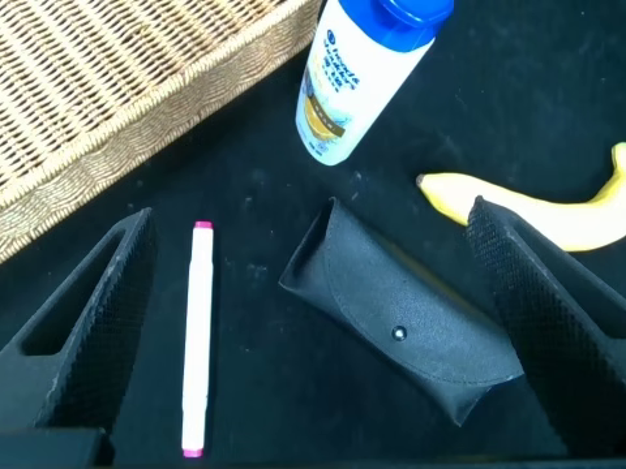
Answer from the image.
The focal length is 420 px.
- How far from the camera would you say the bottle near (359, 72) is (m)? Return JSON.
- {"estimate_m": 0.207}
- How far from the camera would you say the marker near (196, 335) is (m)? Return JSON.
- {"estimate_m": 0.276}
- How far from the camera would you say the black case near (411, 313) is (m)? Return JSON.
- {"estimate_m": 0.277}
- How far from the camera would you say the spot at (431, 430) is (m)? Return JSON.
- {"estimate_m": 0.301}
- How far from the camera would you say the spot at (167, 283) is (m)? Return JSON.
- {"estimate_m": 0.286}
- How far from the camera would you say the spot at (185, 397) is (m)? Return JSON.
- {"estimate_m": 0.268}
